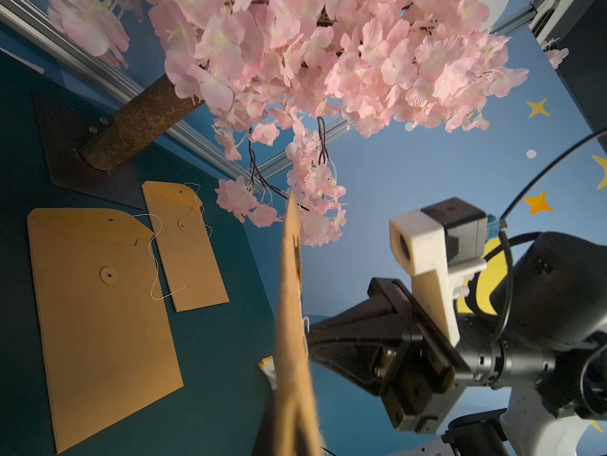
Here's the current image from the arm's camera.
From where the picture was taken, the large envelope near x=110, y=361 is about 30.7 cm away.
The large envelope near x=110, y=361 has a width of 15.6 cm.
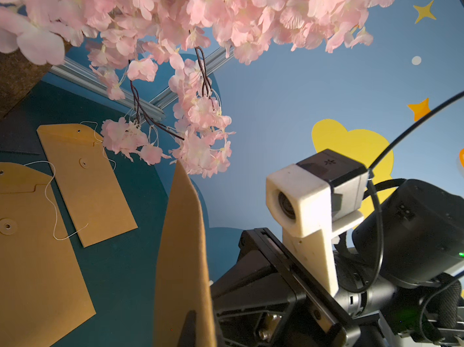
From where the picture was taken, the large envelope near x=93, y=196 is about 47.2 cm away.
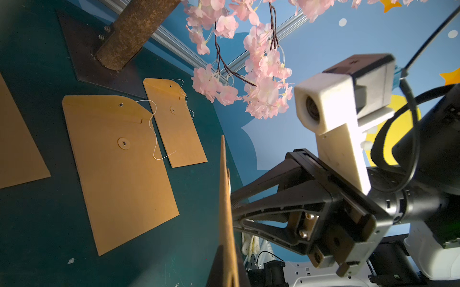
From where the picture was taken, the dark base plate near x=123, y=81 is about 36.9 cm away.
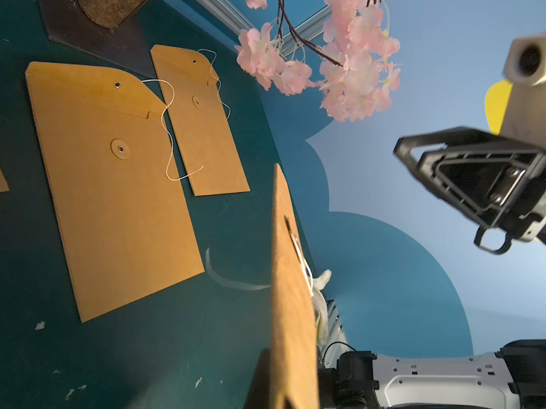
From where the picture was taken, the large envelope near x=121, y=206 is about 30.7 cm away.
